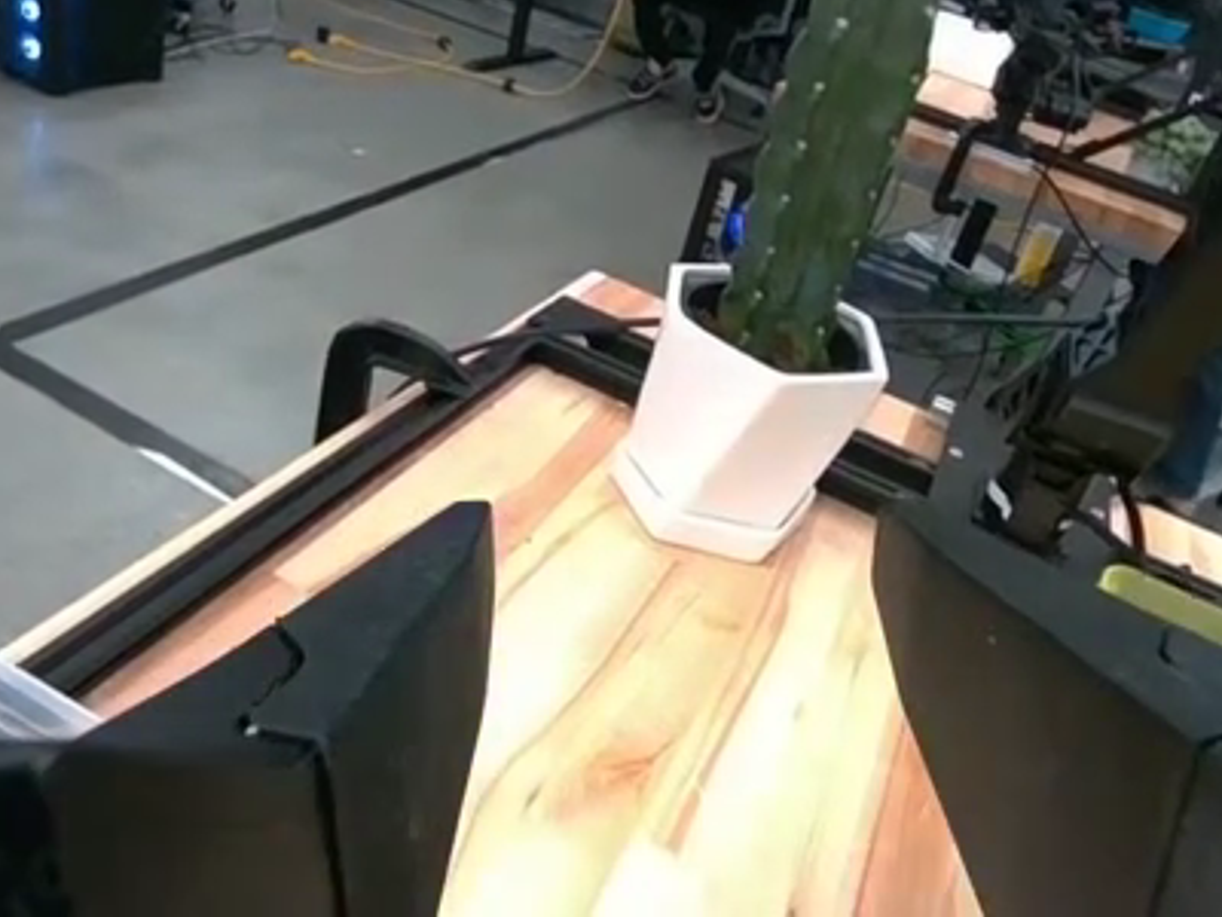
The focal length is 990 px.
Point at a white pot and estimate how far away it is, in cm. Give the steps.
Pixel: (743, 426)
Endpoints: (643, 389), (840, 445)
Size in the image = √((840 − 643)² + (445 − 389)²) = 205 px
Physical size ≈ 11.9 cm
Distance = focal length × physical size ÷ size in the image = 990 × 11.9 ÷ 205 = 57.5 cm
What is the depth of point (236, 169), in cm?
309.7
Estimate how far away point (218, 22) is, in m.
4.284
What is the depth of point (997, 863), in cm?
8.2
